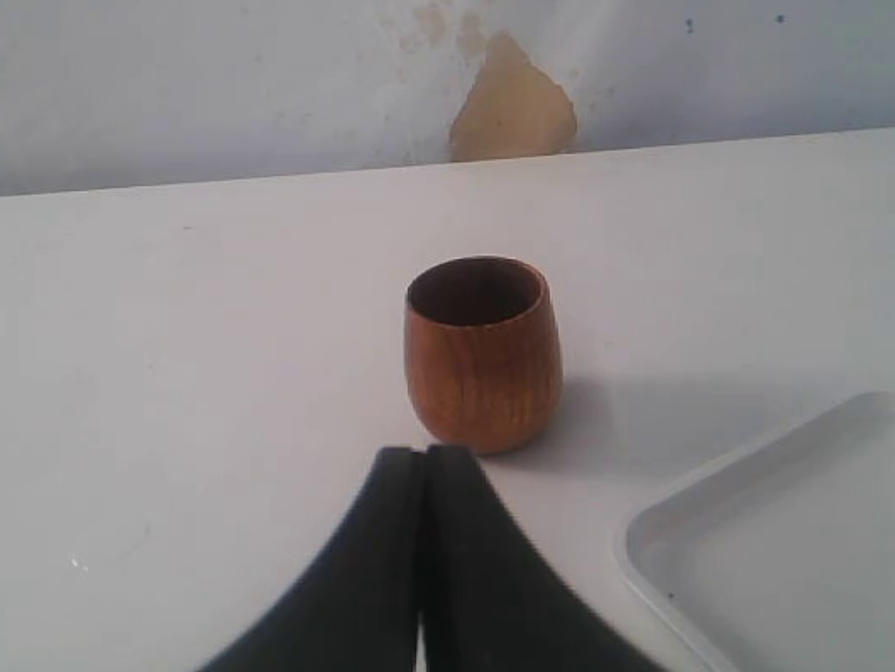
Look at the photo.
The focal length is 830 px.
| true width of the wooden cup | 7 centimeters |
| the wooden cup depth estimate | 36 centimeters |
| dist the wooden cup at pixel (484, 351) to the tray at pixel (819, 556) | 15 centimeters |
